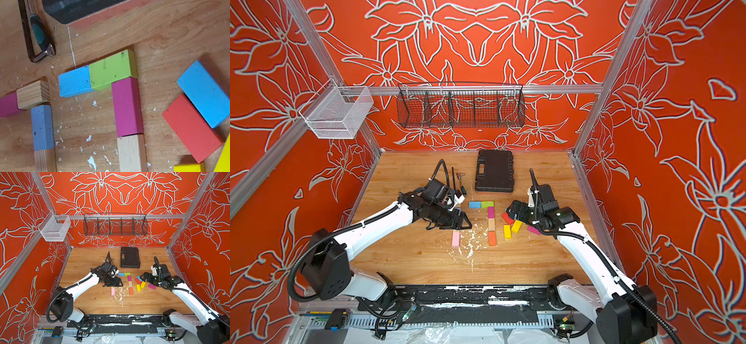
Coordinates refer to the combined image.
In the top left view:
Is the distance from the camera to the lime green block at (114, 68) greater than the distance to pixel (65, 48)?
No.
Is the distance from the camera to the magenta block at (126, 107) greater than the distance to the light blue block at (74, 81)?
No.
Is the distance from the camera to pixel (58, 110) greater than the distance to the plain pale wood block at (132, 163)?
Yes.
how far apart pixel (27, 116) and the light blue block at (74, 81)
135 millimeters.
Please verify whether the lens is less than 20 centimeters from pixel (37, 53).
No.
